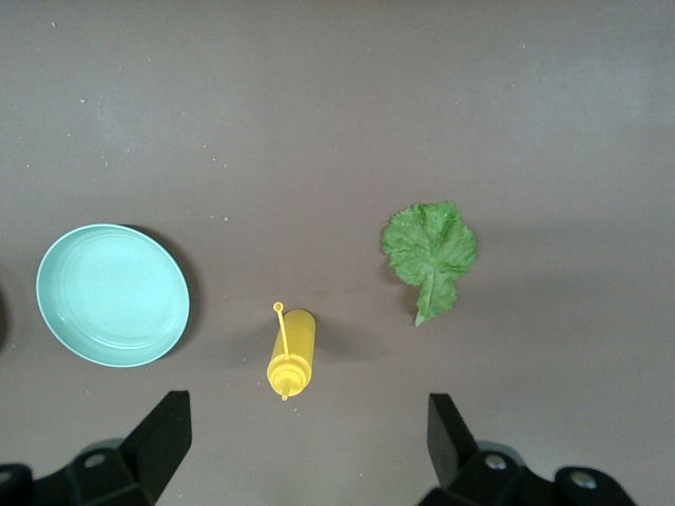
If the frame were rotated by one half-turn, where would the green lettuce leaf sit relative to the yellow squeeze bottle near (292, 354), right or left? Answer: left
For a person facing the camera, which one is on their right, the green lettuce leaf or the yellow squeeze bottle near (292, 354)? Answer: the yellow squeeze bottle
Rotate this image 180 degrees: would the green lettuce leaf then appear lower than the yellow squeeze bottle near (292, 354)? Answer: yes
